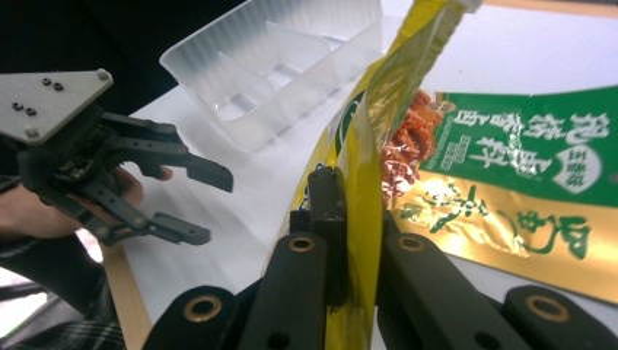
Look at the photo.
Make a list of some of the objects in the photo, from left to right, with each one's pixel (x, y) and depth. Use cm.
clear plastic tray: [261, 66]; 43.4 cm
green and gold food packet: [522, 185]; 22.0 cm

